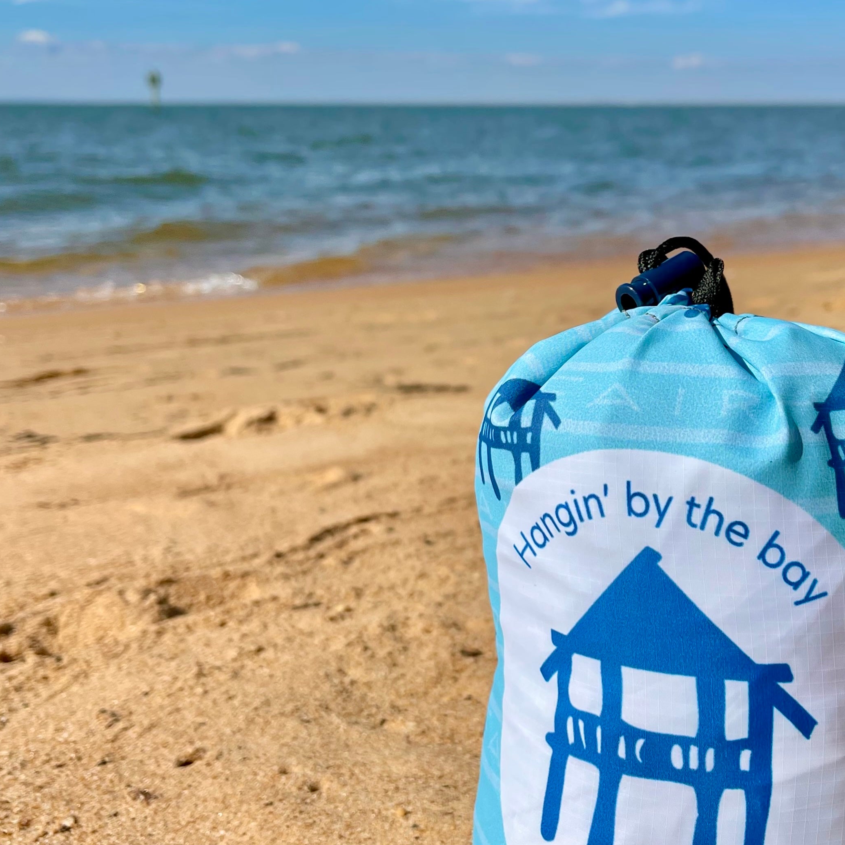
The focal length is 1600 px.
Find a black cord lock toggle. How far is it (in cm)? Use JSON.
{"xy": [677, 276], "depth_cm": 43.0}
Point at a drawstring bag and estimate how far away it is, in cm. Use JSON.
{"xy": [724, 672], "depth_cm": 36.6}
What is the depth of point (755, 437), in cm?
36.1
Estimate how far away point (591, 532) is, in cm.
37.4
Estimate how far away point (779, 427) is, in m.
0.361
